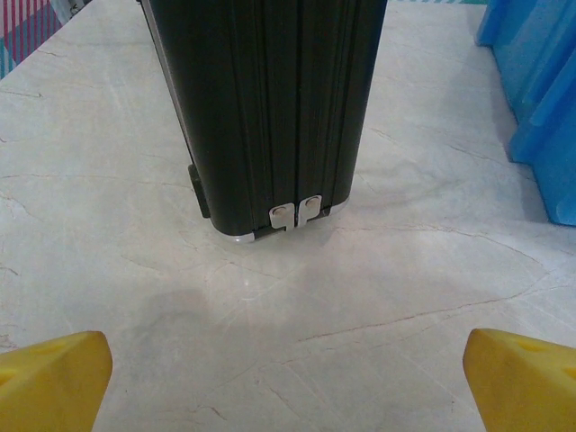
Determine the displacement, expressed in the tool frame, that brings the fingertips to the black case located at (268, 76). left: 0.005 m, up: 0.064 m and forward: 0.037 m
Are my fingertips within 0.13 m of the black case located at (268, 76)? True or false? true
